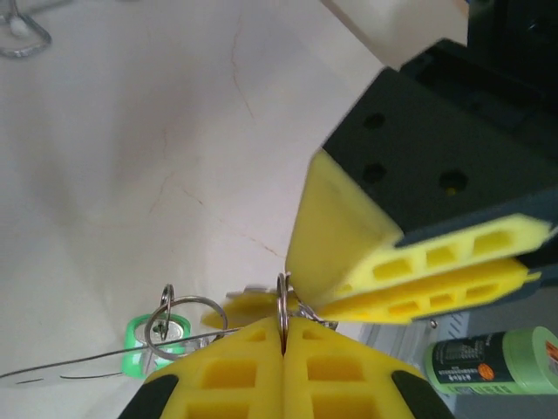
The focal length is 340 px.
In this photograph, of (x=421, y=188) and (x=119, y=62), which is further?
(x=119, y=62)

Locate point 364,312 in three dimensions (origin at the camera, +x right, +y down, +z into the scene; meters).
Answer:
(0.026, 0.031, 0.104)

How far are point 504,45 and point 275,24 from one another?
0.45m

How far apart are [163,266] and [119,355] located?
0.217 ft

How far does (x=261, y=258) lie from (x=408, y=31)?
51.9 centimetres

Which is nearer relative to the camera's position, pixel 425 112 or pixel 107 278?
pixel 425 112

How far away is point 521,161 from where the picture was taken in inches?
2.75

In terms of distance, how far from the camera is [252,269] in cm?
29.6

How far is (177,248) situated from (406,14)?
564mm

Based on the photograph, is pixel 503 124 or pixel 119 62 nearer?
pixel 503 124

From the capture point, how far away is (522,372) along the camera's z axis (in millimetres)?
265

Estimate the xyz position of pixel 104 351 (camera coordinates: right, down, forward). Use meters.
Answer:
(-0.113, 0.091, 0.218)

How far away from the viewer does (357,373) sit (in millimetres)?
69

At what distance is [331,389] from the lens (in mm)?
60

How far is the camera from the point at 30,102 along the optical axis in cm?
26.1

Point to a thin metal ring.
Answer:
(282, 301)

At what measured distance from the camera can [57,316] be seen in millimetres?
214

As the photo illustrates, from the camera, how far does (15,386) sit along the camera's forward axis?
19.1cm

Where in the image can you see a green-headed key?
[139,342]
